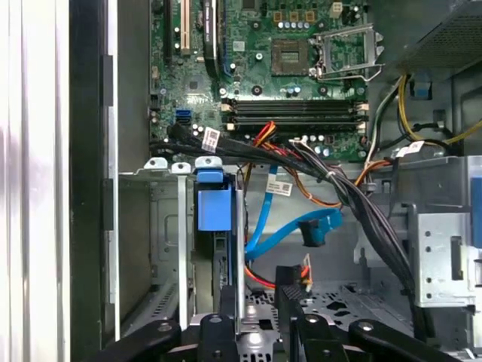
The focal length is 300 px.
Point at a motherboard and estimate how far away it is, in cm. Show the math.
Position in the image: (238, 65)
Endpoints: (150, 77), (366, 81)
Size in the image = √((366 - 150)² + (81 - 77)²) = 216 px
Actual size ≈ 24.4 cm
Depth = focal length × actual size / size in the image = 300 × 24.4 / 216 = 33.9 cm
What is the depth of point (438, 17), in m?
0.229
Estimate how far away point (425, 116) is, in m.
0.349
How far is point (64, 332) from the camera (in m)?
0.348
